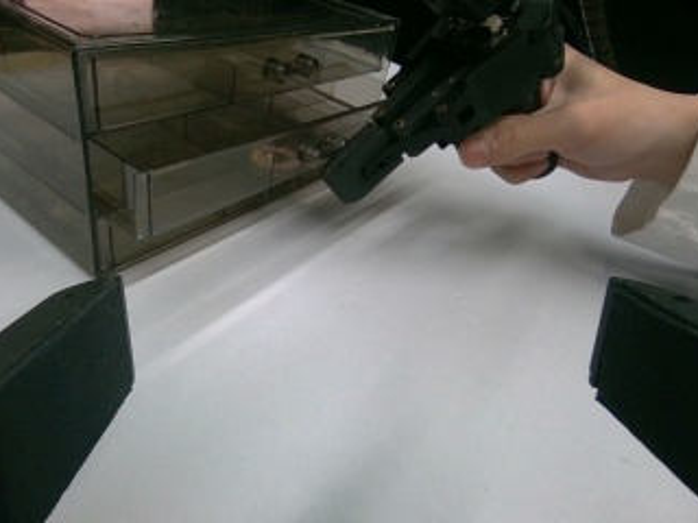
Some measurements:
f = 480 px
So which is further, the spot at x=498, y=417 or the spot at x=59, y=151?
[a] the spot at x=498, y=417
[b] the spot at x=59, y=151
a
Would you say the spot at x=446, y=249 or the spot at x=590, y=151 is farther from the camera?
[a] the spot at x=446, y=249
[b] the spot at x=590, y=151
a
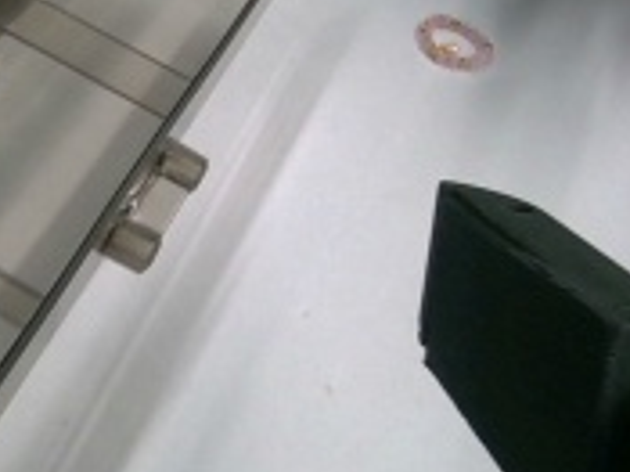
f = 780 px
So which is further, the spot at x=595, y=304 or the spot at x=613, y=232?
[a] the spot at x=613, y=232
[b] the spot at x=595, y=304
a
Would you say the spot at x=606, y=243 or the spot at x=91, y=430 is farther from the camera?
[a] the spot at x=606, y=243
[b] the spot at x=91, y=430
a
